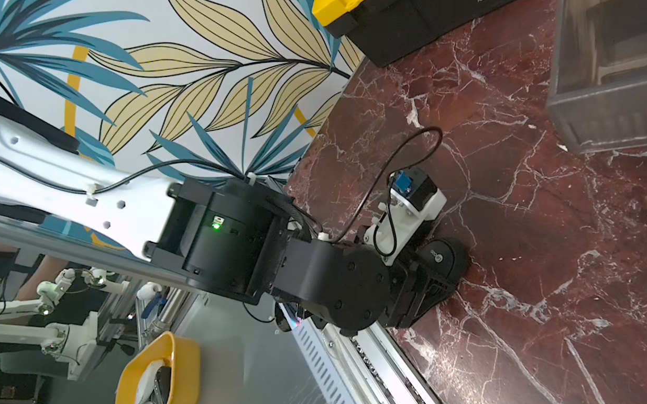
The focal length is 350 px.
the gripped mouse seen at (x=446, y=259) depth (from camera) (cm):
39.2
the yellow bin seen at (x=158, y=389) depth (from camera) (cm):
74.3
the surface at (x=521, y=383) depth (from camera) (cm):
31.3
the surface at (x=86, y=258) depth (from camera) (cm):
76.4
the surface at (x=243, y=123) depth (from camera) (cm):
79.7
the surface at (x=165, y=73) depth (from camera) (cm):
70.5
